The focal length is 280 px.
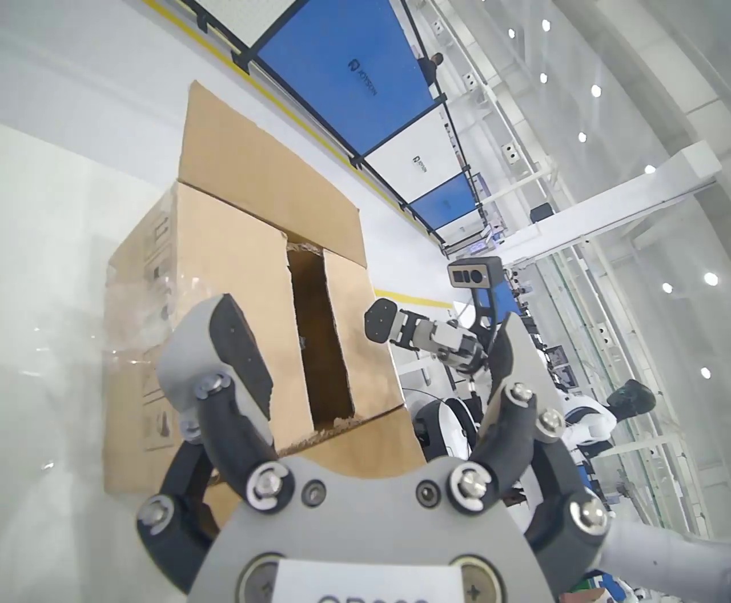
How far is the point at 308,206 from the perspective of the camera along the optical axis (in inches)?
14.63

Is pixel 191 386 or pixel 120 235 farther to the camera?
pixel 120 235

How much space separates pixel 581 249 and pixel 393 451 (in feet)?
30.74

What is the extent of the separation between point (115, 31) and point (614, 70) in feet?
30.37

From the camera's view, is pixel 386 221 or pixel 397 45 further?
pixel 386 221

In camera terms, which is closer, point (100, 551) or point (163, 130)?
point (100, 551)

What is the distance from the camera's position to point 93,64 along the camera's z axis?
937mm

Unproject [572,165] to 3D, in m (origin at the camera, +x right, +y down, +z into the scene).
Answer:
(5.149, -3.526, 6.747)

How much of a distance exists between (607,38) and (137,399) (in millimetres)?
9661

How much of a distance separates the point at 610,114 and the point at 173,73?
9.16 meters

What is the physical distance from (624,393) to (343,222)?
2.07m

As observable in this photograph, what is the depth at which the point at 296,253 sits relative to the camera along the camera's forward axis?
36.7 centimetres

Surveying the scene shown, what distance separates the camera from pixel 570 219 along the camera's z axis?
6182 mm

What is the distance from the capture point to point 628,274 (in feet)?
24.11

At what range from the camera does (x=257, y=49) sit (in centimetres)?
180.7

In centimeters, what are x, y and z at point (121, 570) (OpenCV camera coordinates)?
(-22.1, 23.5, 20.8)

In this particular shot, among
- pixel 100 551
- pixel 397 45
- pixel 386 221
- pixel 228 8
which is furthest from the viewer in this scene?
pixel 386 221

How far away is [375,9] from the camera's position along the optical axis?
1758mm

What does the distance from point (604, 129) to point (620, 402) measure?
829.9 cm

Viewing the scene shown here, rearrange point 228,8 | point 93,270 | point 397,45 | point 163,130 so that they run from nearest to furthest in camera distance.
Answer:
1. point 93,270
2. point 163,130
3. point 228,8
4. point 397,45

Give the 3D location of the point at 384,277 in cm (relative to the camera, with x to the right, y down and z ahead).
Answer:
(12.8, -24.8, 275.2)

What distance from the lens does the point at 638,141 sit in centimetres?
586.8

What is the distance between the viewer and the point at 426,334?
348mm
